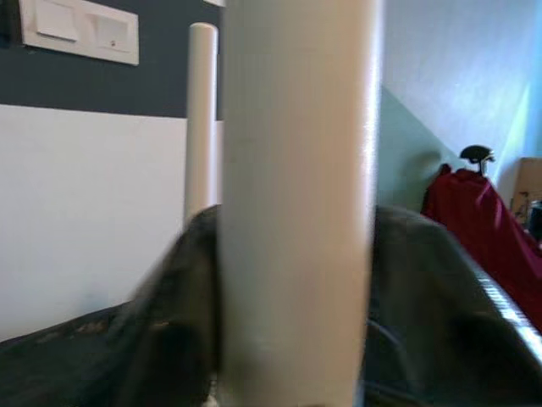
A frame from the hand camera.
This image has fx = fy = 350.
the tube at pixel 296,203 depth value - 68 millimeters.
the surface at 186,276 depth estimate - 64 millimeters.
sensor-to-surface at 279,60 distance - 66 millimeters.
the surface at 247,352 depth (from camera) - 71 millimeters.
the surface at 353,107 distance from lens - 68 millimeters.
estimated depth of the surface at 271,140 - 67 millimeters.
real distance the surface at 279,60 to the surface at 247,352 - 59 millimeters.
